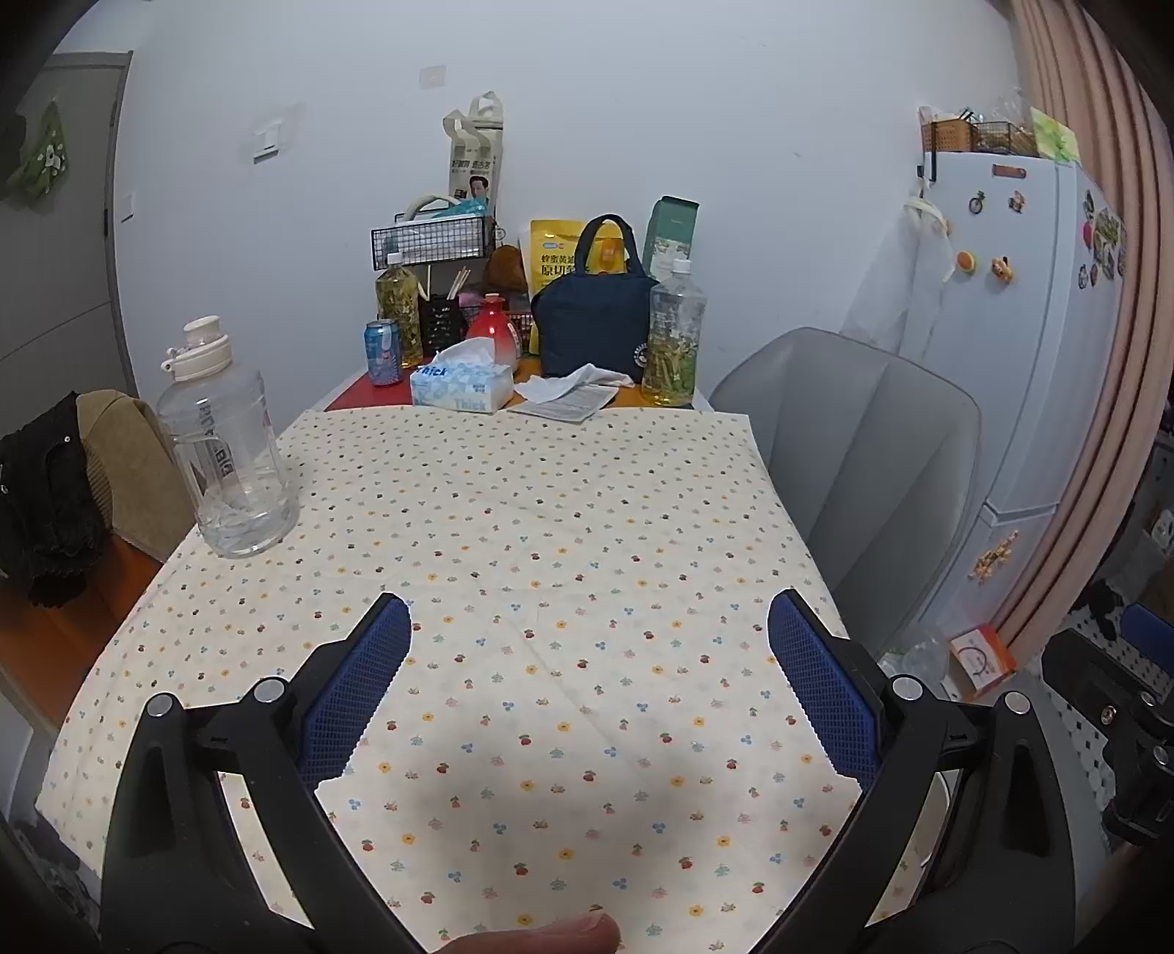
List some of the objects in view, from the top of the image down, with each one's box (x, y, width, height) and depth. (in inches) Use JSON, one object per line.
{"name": "green box", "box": [643, 195, 56, 87], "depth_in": 35.1}
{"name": "black wire basket", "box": [371, 214, 125, 57], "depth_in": 32.2}
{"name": "navy blue lunch bag", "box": [531, 215, 126, 167], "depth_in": 28.5}
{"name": "yellow food bag", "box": [527, 220, 98, 77], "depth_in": 32.0}
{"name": "plastic bottle", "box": [376, 252, 47, 118], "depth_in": 29.8}
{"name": "plastic bottle", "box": [641, 258, 66, 149], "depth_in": 24.9}
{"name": "red vase", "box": [467, 294, 54, 77], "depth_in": 28.6}
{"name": "plastic bottle", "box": [156, 316, 143, 241], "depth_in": 11.5}
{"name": "blue drink can", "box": [364, 321, 37, 65], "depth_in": 28.1}
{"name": "gray chair", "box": [710, 328, 270, 329], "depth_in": 22.9}
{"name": "tissue pack", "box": [409, 362, 105, 51], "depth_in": 24.4}

